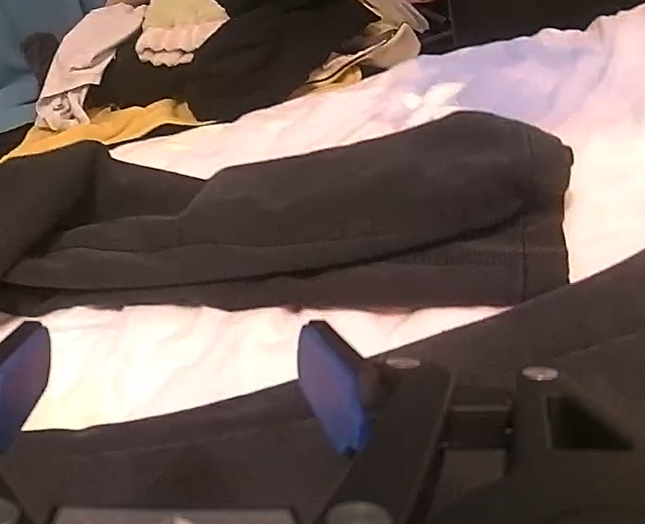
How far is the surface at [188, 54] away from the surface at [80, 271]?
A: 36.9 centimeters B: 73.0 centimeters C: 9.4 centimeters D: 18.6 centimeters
B
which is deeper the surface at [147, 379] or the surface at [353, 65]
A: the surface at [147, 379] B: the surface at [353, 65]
B
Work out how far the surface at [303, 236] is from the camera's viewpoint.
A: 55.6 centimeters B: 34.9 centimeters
B
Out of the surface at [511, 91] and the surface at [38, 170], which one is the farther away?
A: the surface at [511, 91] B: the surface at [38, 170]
A
